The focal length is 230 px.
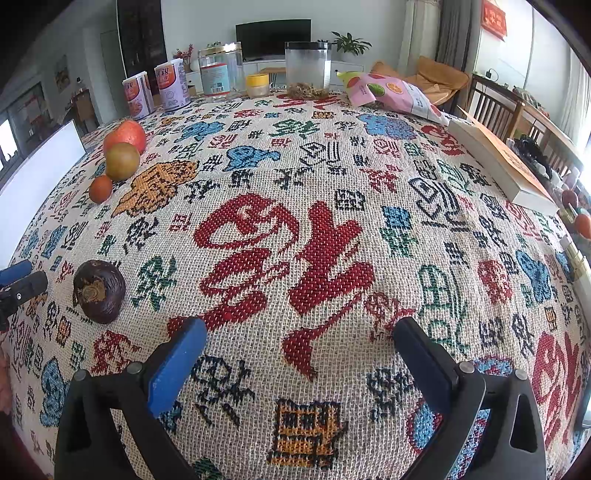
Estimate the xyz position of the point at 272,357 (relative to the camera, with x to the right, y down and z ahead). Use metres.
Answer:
(-0.013, 0.050, 0.102)

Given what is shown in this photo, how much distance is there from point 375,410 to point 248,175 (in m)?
0.18

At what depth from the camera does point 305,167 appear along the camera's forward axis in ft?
0.64

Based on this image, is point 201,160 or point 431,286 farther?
point 201,160

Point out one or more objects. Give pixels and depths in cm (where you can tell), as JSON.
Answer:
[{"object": "snack bag", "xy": [392, 96], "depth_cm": 28.7}, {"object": "apple", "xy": [125, 136], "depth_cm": 19.5}, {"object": "green-brown fruit", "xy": [123, 161], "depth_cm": 17.9}, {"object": "book", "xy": [502, 163]}, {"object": "plastic jar", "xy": [307, 70], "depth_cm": 30.3}, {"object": "dark fruit", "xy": [99, 291]}]

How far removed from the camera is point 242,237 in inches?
5.78

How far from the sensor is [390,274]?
0.423 ft

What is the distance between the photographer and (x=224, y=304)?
4.69 inches

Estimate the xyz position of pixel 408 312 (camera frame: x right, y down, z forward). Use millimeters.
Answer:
(61, 32, 114)

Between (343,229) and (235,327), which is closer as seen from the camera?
(235,327)

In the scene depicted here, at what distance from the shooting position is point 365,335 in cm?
10.7

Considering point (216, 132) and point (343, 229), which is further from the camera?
point (216, 132)

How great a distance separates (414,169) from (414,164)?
0.01 m

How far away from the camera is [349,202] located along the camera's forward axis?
0.17 m

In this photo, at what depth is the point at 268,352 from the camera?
0.338 feet

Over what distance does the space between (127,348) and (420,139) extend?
0.37 meters

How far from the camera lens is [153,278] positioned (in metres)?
0.13
